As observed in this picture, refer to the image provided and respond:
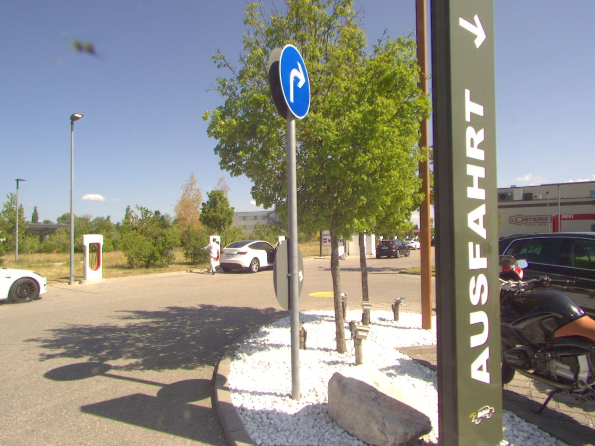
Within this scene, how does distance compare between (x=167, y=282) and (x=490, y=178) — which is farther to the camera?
(x=167, y=282)

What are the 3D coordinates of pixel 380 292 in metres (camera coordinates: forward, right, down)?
(10.39, 2.33, 1.89)

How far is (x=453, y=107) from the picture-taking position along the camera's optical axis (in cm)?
214

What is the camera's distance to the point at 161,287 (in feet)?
41.7

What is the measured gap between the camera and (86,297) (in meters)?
10.3

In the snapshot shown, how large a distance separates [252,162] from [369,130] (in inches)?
49.2

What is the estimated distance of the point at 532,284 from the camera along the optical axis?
3434 millimetres

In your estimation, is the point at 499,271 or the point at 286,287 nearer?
the point at 499,271

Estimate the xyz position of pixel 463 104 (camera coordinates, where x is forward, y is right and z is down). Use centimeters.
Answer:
(214, 94, -65)

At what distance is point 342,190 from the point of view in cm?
407

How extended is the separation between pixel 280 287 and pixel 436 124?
10143 millimetres

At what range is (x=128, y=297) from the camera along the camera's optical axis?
1015 centimetres

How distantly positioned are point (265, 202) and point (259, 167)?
914mm

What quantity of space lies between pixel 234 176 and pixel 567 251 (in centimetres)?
542

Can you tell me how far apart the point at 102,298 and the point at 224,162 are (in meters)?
7.86

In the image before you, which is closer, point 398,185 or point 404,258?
point 398,185

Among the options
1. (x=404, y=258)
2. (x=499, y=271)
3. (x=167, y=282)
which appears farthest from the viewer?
(x=404, y=258)

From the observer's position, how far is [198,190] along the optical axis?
4480 centimetres

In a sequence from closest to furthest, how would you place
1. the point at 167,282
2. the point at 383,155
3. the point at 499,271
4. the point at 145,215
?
the point at 499,271
the point at 383,155
the point at 167,282
the point at 145,215

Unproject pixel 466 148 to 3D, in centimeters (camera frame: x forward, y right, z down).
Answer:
(214, 96, -41)

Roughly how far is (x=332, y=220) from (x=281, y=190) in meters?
0.72

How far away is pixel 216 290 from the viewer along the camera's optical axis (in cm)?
1158

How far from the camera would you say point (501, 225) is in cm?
234
